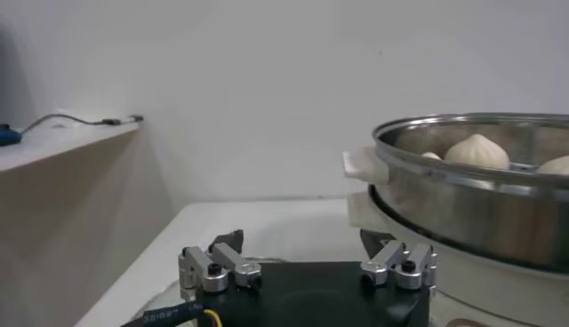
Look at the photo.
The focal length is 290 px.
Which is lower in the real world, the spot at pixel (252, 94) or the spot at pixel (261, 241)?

It's the spot at pixel (261, 241).

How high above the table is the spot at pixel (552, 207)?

It's 20.2 cm up.

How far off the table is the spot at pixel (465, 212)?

Its height is 18.5 cm.

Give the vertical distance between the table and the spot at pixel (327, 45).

It's 34.1 cm up.

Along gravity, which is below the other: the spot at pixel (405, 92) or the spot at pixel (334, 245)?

The spot at pixel (334, 245) is lower.

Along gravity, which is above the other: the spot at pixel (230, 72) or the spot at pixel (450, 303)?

It's the spot at pixel (230, 72).

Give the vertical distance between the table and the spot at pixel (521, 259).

Its height is 15.9 cm.

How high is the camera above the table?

The camera is at 29.9 cm.

